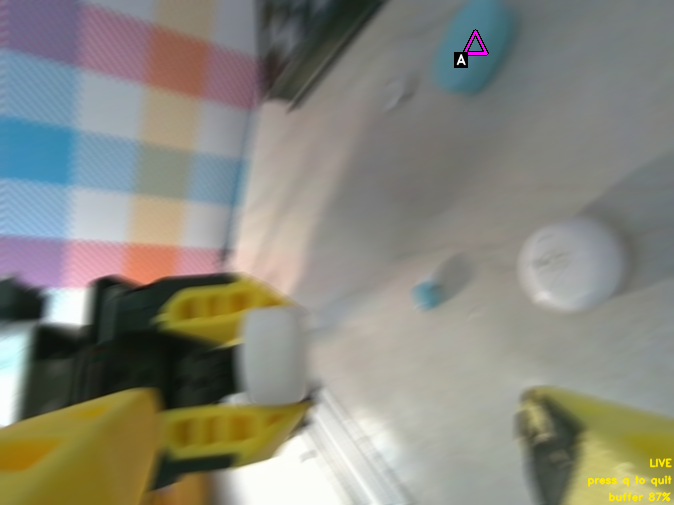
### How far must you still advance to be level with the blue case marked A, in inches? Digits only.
9

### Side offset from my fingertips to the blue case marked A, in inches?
4 to the right

